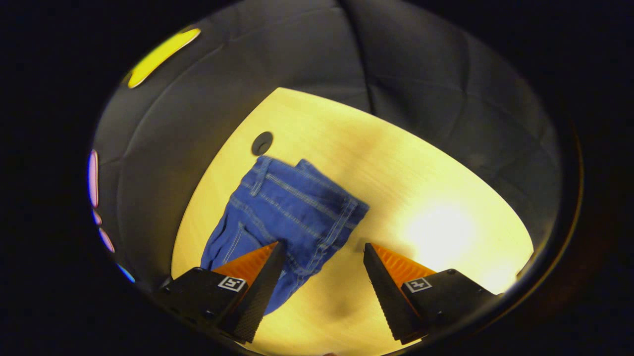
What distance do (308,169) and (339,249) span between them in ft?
0.393

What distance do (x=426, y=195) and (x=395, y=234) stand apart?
0.061 metres

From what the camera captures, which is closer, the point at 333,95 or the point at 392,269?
the point at 392,269

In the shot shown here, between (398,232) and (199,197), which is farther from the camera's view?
(199,197)

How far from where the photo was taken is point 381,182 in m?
0.174

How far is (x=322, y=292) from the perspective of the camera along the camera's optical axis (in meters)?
0.150

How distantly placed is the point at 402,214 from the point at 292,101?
0.300 m

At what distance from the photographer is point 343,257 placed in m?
0.158

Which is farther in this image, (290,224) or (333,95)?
(333,95)

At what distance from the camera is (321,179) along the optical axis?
19.4cm

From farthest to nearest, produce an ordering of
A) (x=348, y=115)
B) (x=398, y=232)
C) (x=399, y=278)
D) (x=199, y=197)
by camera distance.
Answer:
(x=199, y=197)
(x=348, y=115)
(x=398, y=232)
(x=399, y=278)

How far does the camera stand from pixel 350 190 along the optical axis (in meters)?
0.184

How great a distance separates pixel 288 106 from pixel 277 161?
6.08 inches

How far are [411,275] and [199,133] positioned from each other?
1.357 feet

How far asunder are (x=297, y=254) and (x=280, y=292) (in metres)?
0.074

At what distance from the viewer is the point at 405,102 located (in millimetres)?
341

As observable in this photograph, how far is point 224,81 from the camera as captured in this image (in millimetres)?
208

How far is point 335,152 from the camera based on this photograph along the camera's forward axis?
0.210 m

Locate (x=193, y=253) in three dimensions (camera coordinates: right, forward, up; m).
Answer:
(-0.332, 0.279, -0.218)

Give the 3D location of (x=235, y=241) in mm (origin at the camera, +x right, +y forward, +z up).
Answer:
(-131, 211, -107)

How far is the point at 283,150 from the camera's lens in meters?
0.248

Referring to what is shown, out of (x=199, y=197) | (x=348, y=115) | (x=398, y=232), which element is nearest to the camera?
(x=398, y=232)

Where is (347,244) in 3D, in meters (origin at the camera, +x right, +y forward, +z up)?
(0.033, 0.162, -0.079)
